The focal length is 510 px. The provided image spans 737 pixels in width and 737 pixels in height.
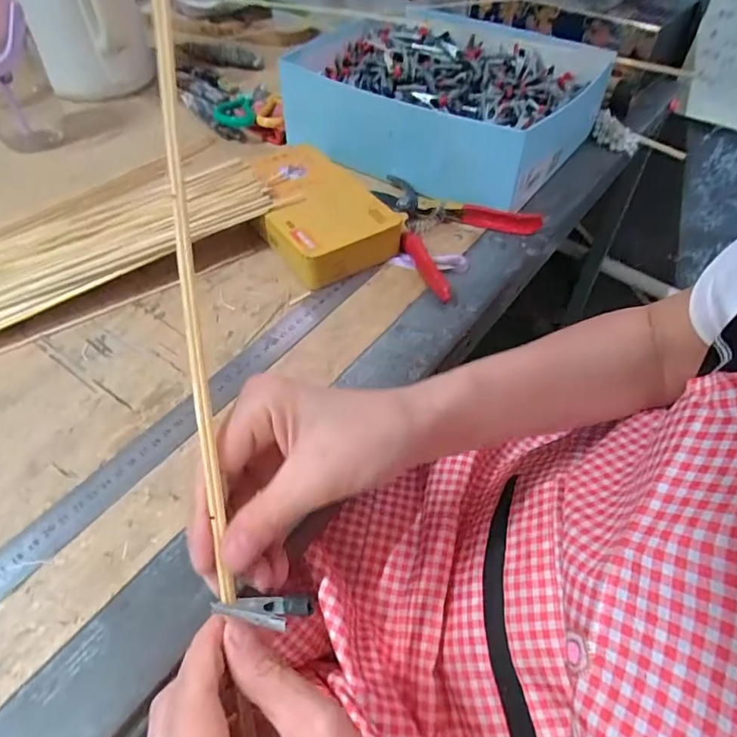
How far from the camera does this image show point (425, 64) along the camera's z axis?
0.636 m

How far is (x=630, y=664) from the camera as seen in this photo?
21.8cm

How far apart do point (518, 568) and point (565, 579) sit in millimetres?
73

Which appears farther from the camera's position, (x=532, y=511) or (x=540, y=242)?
(x=540, y=242)

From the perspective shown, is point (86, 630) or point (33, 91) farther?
point (33, 91)

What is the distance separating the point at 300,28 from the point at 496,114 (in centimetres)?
43.5

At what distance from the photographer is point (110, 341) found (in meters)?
0.428

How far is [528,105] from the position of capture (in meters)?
0.605

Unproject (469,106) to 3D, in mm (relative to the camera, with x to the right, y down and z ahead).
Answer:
(128, -330, 631)

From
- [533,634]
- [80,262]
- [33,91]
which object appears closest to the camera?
[533,634]

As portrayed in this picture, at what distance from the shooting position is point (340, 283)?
471 mm

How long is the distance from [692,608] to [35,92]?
79.0 centimetres

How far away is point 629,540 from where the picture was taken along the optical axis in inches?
9.17

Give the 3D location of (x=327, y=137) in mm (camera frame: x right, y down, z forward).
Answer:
(-44, -254, 555)

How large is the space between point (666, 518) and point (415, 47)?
0.634 meters

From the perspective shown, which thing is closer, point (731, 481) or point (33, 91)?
point (731, 481)

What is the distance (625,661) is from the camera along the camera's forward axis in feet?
0.723

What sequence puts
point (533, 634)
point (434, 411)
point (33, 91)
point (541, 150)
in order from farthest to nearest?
1. point (33, 91)
2. point (541, 150)
3. point (533, 634)
4. point (434, 411)

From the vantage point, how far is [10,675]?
27.9 cm

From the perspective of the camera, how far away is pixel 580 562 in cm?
26.3

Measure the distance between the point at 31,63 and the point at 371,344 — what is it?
53.8 cm

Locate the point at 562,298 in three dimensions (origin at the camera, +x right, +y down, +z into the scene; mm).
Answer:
(413, -149, 1072)

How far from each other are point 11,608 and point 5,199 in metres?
0.463
